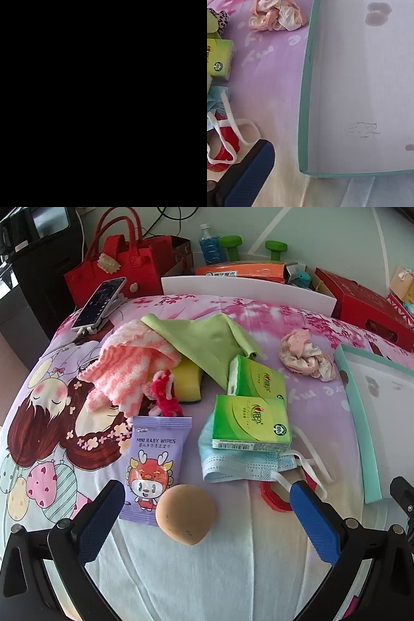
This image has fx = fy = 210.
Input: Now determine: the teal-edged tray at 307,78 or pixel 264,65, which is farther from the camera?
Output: pixel 264,65
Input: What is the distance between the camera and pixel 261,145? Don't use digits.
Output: eleven centimetres
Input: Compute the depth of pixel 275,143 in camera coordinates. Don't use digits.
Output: nineteen centimetres
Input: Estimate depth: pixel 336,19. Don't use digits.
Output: twenty-four centimetres
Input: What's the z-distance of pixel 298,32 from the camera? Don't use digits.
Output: twenty-four centimetres
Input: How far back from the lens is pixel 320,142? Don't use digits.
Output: eighteen centimetres
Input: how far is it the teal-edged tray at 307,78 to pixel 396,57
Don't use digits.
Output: nine centimetres
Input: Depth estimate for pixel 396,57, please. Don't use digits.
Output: nineteen centimetres
